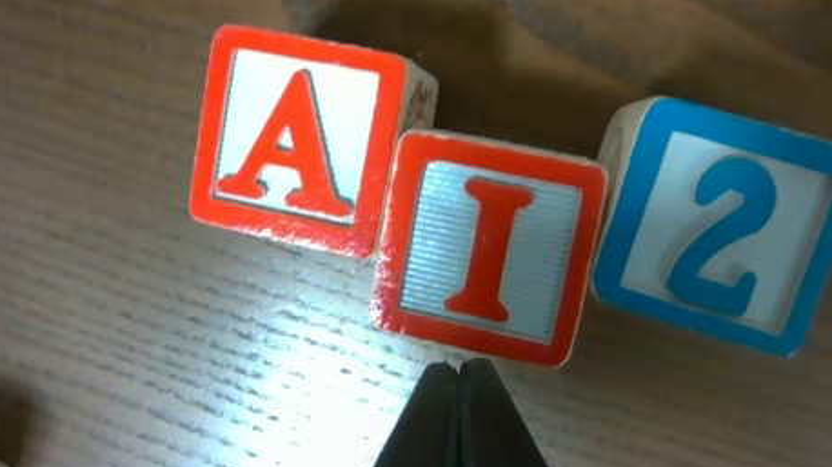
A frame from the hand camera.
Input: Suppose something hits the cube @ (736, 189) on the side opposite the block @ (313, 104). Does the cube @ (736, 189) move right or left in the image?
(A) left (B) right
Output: (A)
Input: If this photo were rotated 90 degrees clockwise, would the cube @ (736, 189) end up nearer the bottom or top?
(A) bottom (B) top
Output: (A)
